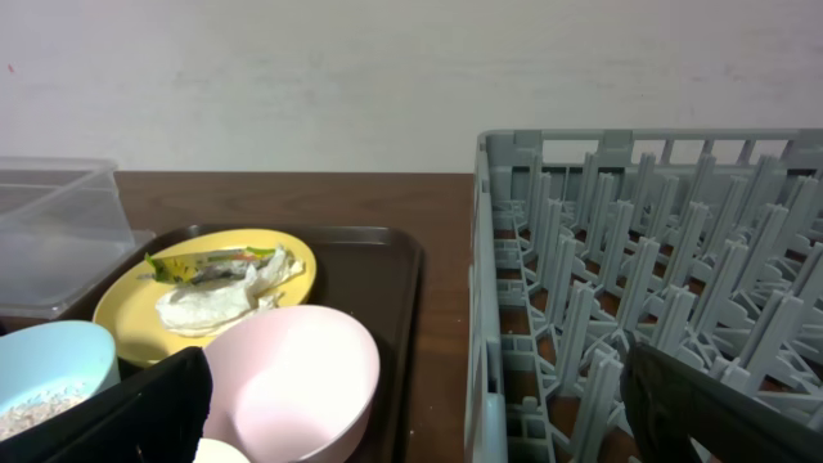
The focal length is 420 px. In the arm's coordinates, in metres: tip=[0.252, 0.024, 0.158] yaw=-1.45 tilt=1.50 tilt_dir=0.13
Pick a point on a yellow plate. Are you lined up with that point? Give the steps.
Yellow plate: pixel (126, 315)
Spot straight below the gripper: below the picture
Offset right in the picture ≈ -0.256 m
Offset up in the picture ≈ 0.208 m
Picture right, in the arm's axes = (cos(yaw), sin(yaw)) = (cos(-1.45), sin(-1.45)) = (0.121, -0.993)
Picture up, in the arm's axes = (-sin(yaw), cos(yaw)) = (0.993, 0.121)
Move = offset right × picture right + offset up × picture up = -0.256 × (0.121, -0.993) + 0.208 × (0.993, 0.121) = (0.176, 0.279) m
Goal = tip + move = (0.252, 0.024) + (0.176, 0.279) = (0.428, 0.303) m
Length of the move = √(0.176² + 0.279²) = 0.330 m
Lined up (within 0.02 m)? 0.330 ≥ 0.02, so no
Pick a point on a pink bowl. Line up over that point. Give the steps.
Pink bowl: pixel (296, 359)
Spot straight below the gripper: below the picture
Offset right in the picture ≈ -0.089 m
Offset up in the picture ≈ 0.146 m
Picture right, in the arm's axes = (cos(yaw), sin(yaw)) = (cos(-1.45), sin(-1.45)) = (0.121, -0.993)
Picture up, in the arm's axes = (-sin(yaw), cos(yaw)) = (0.993, 0.121)
Move = offset right × picture right + offset up × picture up = -0.089 × (0.121, -0.993) + 0.146 × (0.993, 0.121) = (0.134, 0.106) m
Goal = tip + move = (0.252, 0.024) + (0.134, 0.106) = (0.386, 0.130) m
Length of the move = √(0.134² + 0.106²) = 0.171 m
Lined up already (within 0.02 m)? 0.171 ≥ 0.02, so no
